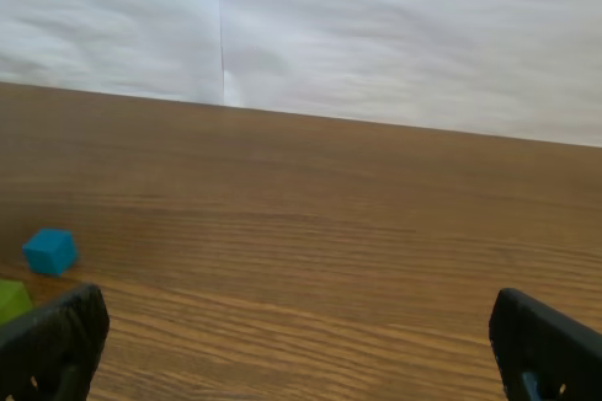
Q: If you had to nudge the blue cube at (49, 251) into the gripper's reach, which direction, right or left, in the camera frame would you nudge it?
A: right
Q: Looking through the wrist camera, on which side of the gripper would you not find the blue cube at (49, 251): right or left?
A: right
